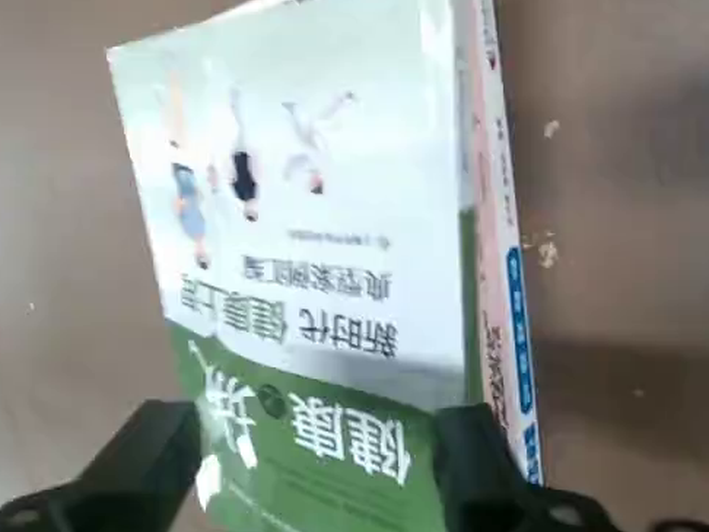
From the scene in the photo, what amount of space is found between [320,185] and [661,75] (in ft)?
0.33

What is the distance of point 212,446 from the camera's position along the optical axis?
28.1 centimetres

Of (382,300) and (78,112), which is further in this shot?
(78,112)

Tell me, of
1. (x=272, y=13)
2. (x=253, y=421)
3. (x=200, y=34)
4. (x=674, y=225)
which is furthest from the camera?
(x=253, y=421)

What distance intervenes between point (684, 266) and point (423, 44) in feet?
0.30

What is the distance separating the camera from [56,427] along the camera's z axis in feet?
2.19

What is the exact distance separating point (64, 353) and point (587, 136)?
0.55m

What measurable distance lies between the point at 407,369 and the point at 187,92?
13.1 centimetres

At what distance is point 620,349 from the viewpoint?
0.567 ft

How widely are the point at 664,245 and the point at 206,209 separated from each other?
6.35 inches

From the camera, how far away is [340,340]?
195 millimetres

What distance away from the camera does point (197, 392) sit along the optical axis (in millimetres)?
278

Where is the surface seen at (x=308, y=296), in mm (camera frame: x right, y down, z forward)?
(-16, 11, 198)

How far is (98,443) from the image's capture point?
1.866ft

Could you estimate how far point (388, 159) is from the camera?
161 millimetres

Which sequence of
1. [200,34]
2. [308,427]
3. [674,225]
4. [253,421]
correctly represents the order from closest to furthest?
[674,225]
[200,34]
[308,427]
[253,421]

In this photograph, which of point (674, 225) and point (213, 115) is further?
point (213, 115)

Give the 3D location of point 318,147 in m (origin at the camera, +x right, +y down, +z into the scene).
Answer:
(-0.011, -0.037, 0.176)

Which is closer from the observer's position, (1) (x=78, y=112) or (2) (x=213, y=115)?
(2) (x=213, y=115)

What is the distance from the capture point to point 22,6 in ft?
1.33

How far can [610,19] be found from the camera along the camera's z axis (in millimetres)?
147

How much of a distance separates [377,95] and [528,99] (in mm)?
48

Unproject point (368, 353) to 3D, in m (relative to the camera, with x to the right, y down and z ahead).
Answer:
(0.005, 0.029, 0.188)
